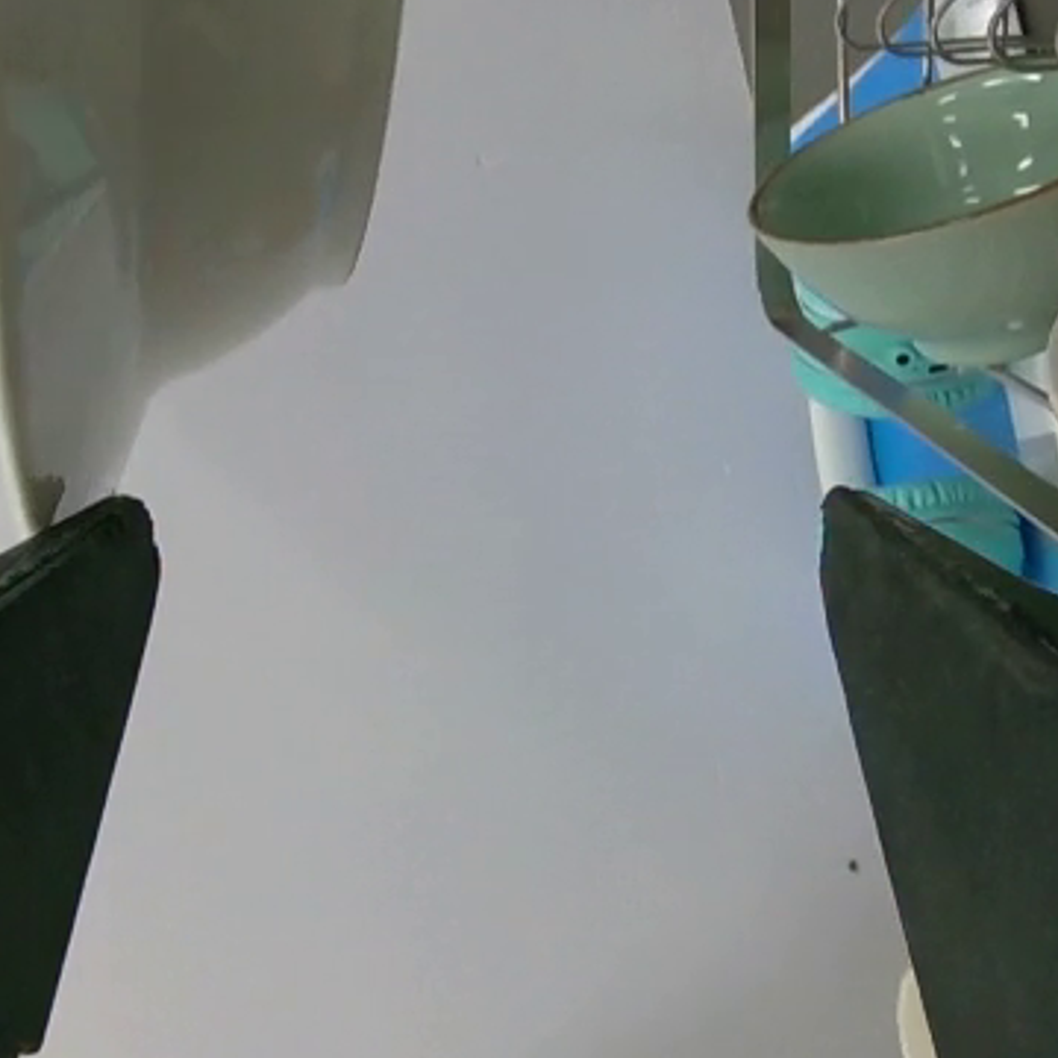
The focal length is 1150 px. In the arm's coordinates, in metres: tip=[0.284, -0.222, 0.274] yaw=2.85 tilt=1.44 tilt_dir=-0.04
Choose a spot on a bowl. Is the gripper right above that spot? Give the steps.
Bowl: pixel (927, 168)
Going straight down, the gripper lands: right of the image
Offset right in the image ≈ -0.158 m
Offset up in the image ≈ -0.167 m
Image right, in the arm's axes = (cos(yaw), sin(yaw)) = (cos(2.85), sin(2.85)) = (-0.958, 0.287)
Image up, in the arm's axes = (-sin(yaw), cos(yaw)) = (-0.287, -0.958)
Move = offset right × image right + offset up × image up = -0.158 × (-0.958, 0.287) + (-0.167) × (-0.287, -0.958) = (0.199, 0.115) m
Target = tip + move = (0.284, -0.222) + (0.199, 0.115) = (0.483, -0.107) m
Distance to move = √(0.199² + 0.115²) = 0.230 m
Lined up (within 0.02 m)? 0.230 ≥ 0.02, so no
